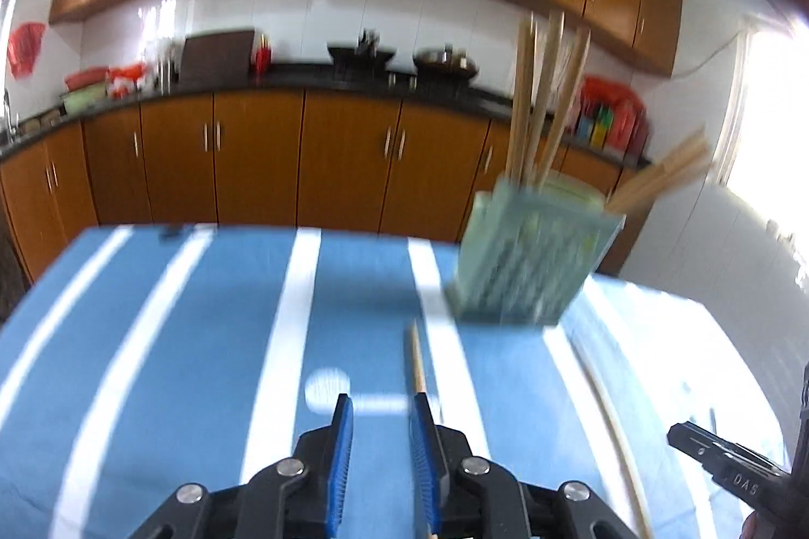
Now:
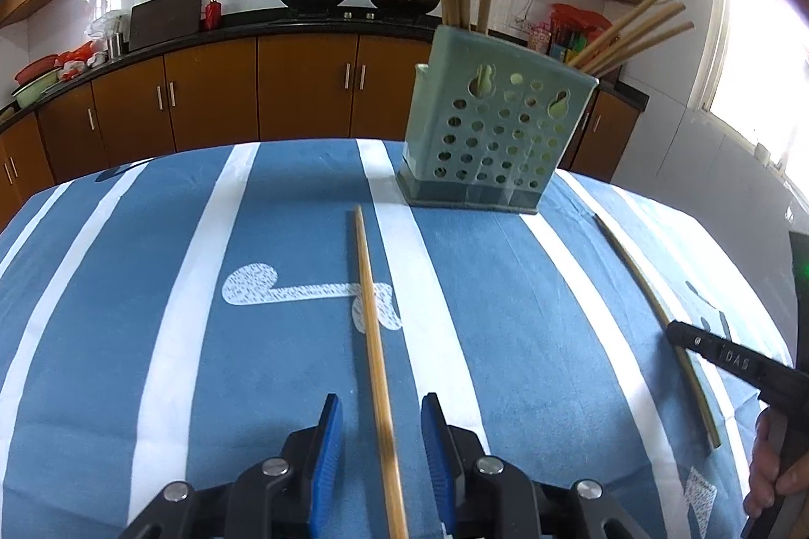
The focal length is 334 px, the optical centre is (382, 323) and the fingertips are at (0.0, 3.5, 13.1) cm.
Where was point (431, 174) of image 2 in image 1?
[477, 298]
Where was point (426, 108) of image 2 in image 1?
[481, 244]
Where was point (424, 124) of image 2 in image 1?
[477, 257]
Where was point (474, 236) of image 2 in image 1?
[504, 355]
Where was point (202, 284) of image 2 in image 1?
[286, 382]
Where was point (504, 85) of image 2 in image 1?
[547, 229]
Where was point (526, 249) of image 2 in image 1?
[544, 367]
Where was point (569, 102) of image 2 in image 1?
[598, 238]
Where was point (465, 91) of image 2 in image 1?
[515, 233]
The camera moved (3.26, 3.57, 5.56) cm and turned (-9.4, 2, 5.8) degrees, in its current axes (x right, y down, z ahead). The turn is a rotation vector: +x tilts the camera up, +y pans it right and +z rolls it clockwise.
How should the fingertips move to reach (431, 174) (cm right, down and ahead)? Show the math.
In image 1: (477, 298)
Lens distortion: too large to triangulate
Depth by eye ~ 23.7 cm
Right of the camera ~ 3.8 cm
Down from the camera ~ -11.4 cm
Offset = (right, down, depth) - fingertips = (3.8, -11.4, 23.7) - (0.0, 3.5, 13.1) = (3.8, -14.9, 10.6) cm
Between the fingers? no
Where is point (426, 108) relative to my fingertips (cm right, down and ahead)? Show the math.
In image 1: (481, 244)
Lens distortion: too large to triangulate
Depth by eye ~ 20.0 cm
Right of the camera ~ 3.1 cm
Down from the camera ~ -15.2 cm
Offset = (right, down, depth) - fingertips = (3.1, -15.2, 20.0) - (0.0, 3.5, 13.1) = (3.1, -18.7, 6.9) cm
Between the fingers? no
